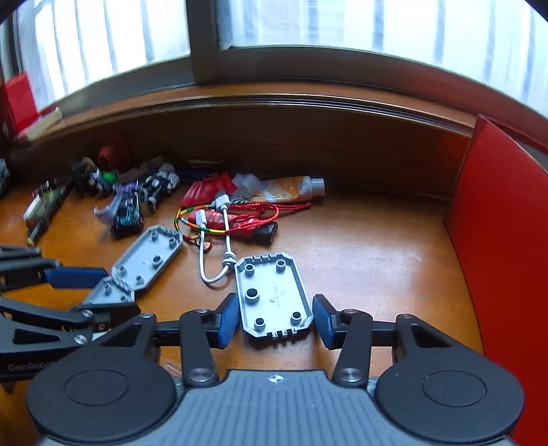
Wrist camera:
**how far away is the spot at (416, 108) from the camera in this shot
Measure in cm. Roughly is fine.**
21 cm, roughly.

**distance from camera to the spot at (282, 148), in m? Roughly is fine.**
0.26 m.

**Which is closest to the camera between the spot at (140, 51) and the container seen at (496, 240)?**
The container seen at (496, 240) is nearer the lens.

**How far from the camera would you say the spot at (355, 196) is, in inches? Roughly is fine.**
The camera is 10 in from the spot at (355, 196).

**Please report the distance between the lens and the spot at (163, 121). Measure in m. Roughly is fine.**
Depth: 0.26 m.

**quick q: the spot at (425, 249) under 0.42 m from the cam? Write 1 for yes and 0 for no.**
1

